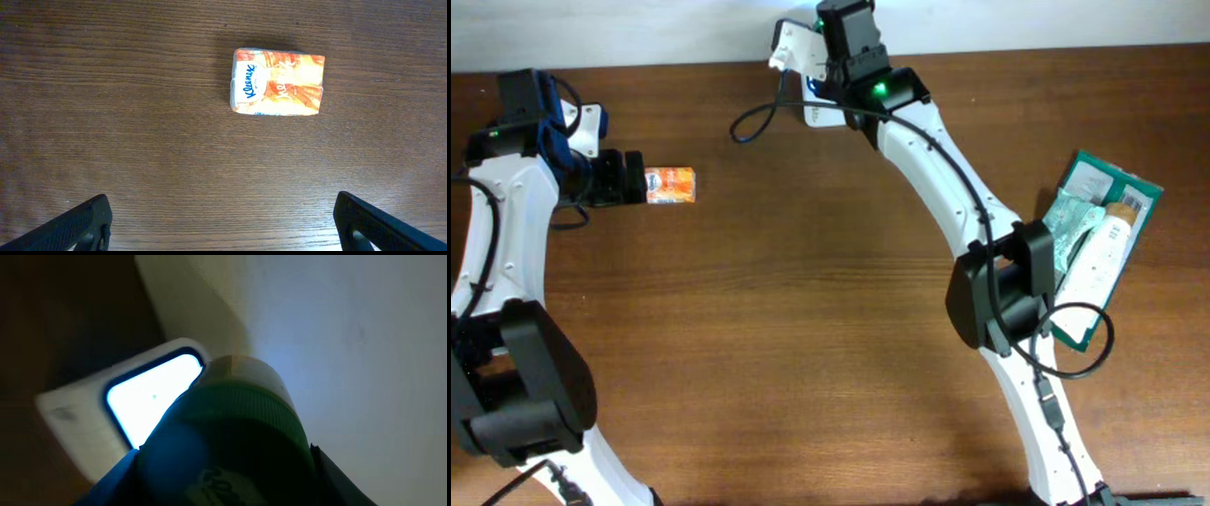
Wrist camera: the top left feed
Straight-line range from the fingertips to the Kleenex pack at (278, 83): 12.5 centimetres.
